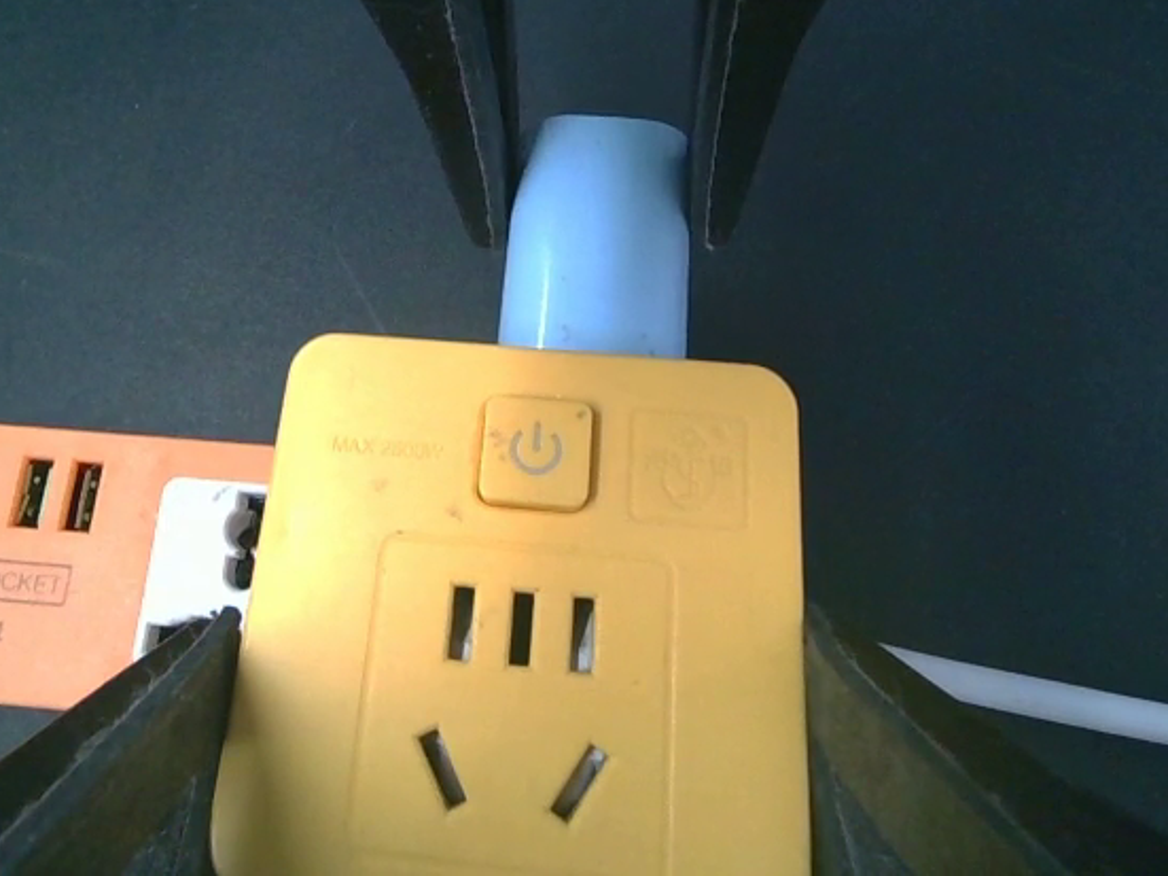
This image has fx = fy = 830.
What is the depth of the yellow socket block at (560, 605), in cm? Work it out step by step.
Real size ≈ 5.8 cm
Endpoints: (251, 605), (802, 605)
Size in the image = 802 - 251 = 551 px
Distance = focal length · real size / size in the image = 830 · 5.8 / 551 = 8.7 cm
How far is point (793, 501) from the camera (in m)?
0.090
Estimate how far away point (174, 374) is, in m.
0.191
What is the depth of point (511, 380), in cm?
9.5
